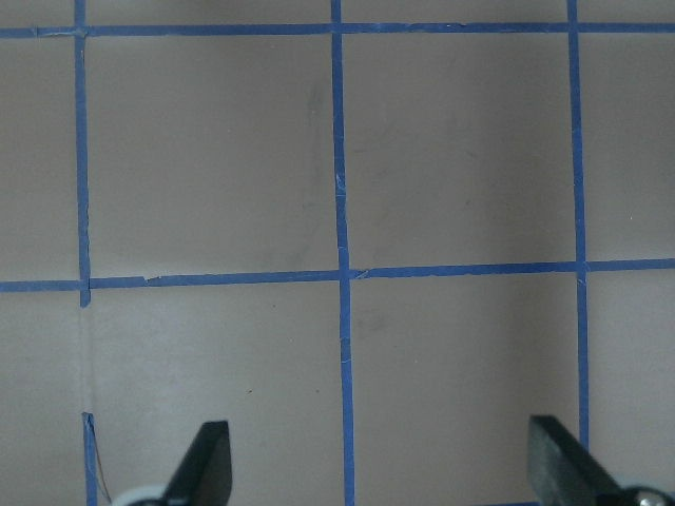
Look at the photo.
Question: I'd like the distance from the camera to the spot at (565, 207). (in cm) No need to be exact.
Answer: 49

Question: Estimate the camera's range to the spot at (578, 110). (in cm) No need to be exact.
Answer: 49

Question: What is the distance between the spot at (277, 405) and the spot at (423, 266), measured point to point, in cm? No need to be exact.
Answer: 20

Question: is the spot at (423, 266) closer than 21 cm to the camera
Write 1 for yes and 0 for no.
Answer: 0

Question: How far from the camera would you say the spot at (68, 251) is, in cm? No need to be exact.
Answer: 46

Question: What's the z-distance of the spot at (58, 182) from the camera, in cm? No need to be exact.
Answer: 46

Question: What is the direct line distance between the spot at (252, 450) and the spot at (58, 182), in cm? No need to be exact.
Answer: 31

